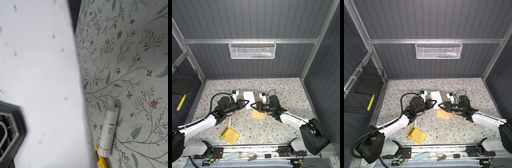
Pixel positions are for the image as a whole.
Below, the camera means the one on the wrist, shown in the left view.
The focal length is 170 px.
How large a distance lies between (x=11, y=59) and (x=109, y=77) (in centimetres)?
32.3

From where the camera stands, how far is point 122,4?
39.2 centimetres

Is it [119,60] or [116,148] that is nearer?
[116,148]

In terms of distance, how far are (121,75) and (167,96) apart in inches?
4.48

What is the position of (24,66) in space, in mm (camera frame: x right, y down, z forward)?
(-27, -8, 74)

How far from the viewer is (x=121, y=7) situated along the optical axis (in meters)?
0.395

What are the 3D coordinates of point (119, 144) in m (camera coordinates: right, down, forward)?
(0.067, 0.112, 0.328)

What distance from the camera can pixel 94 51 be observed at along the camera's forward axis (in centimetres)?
47.8

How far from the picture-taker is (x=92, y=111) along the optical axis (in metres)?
0.438

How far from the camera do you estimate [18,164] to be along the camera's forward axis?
107mm

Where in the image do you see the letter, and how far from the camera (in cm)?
(33, 62), 6.9 cm

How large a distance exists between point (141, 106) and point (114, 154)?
0.113 meters

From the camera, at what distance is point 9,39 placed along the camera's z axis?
79 mm

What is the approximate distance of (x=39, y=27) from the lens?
61 mm

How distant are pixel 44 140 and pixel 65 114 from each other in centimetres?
2.4

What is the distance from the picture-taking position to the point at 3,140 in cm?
9.8

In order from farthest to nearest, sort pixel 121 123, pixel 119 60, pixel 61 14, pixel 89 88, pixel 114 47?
pixel 89 88 > pixel 114 47 > pixel 119 60 > pixel 121 123 > pixel 61 14

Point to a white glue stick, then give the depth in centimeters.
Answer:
[108,131], 33.3 centimeters

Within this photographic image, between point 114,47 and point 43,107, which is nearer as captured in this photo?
point 43,107
